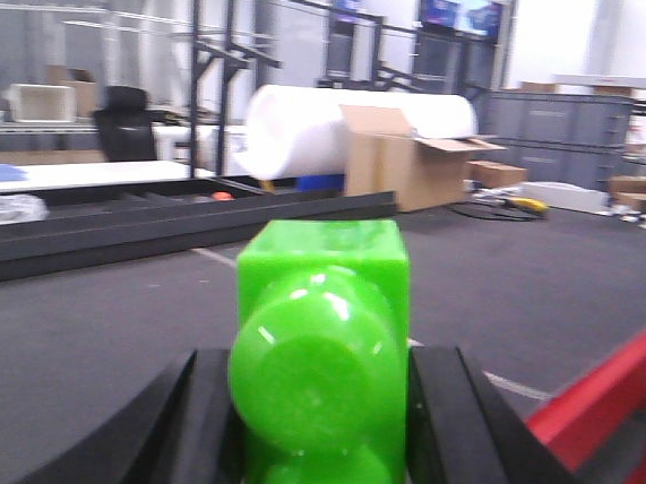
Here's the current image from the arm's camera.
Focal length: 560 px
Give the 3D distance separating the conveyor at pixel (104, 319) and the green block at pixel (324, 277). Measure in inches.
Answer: Approximately 37 inches
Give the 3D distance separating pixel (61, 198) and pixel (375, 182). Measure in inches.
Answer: Approximately 40 inches
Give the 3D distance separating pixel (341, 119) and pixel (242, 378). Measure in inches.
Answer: Approximately 76 inches
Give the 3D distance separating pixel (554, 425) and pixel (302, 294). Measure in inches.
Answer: Approximately 28 inches
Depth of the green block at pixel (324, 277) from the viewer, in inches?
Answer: Approximately 4 inches
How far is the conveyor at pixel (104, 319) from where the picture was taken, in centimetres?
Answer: Approximately 95 centimetres
